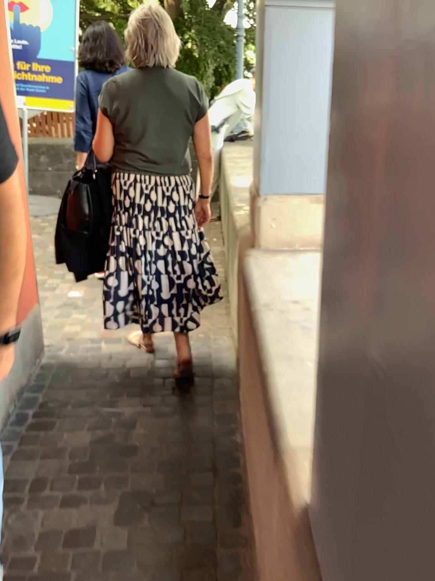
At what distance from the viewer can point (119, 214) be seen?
9.09ft

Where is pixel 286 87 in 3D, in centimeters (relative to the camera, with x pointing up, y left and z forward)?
(77, -26, 234)

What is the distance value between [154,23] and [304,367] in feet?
5.63

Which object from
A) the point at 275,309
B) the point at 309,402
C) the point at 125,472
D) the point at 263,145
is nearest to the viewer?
the point at 309,402

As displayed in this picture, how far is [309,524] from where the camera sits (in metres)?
1.01

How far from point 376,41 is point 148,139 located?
6.97 feet

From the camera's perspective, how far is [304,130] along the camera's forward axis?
2408mm

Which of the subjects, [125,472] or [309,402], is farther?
[125,472]

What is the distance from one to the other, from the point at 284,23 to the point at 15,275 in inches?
62.2

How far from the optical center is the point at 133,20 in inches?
101

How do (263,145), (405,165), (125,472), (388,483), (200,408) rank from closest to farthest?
(405,165)
(388,483)
(125,472)
(263,145)
(200,408)

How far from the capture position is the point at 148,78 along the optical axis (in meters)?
2.59

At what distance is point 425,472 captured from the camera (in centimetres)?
49

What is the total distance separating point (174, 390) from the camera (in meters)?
2.84

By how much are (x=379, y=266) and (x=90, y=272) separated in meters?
2.42

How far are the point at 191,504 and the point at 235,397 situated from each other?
76 centimetres

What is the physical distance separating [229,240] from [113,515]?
185 cm

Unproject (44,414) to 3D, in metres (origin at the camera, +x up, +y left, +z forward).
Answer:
(-0.53, 0.74, 2.65)

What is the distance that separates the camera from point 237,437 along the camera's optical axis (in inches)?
97.4

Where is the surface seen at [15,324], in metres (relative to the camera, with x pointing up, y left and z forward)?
(-0.07, 0.39, 1.19)

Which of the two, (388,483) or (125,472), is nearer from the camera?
(388,483)

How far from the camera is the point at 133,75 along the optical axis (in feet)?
8.49

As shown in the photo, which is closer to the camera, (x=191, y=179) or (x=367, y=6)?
(x=367, y=6)
